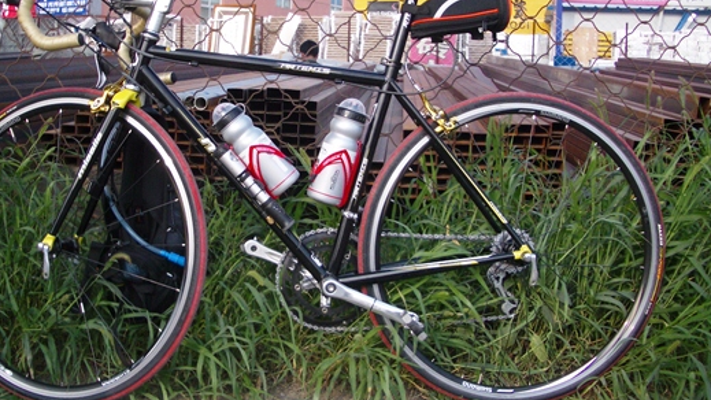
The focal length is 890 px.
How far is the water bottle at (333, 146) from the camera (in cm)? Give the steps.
Edges: (356, 98), (324, 203)
Physical size ≈ 23.2 cm
Size in pixels = √((356 − 324)² + (203 − 98)²) = 110 px
Depth = focal length × physical size ÷ size in pixels = 890 × 23.2 ÷ 110 = 187.7 cm
